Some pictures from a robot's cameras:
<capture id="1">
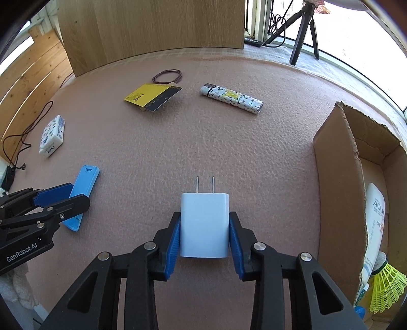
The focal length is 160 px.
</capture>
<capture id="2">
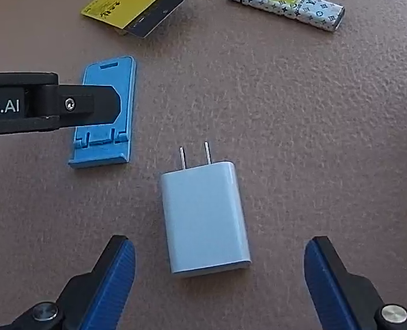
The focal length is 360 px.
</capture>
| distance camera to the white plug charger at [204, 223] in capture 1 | 10.2cm |
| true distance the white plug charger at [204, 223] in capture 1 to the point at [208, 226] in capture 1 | 0.3cm |
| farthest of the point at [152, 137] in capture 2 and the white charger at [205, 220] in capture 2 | The point at [152, 137] in capture 2 |
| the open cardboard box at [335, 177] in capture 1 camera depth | 10.0cm |
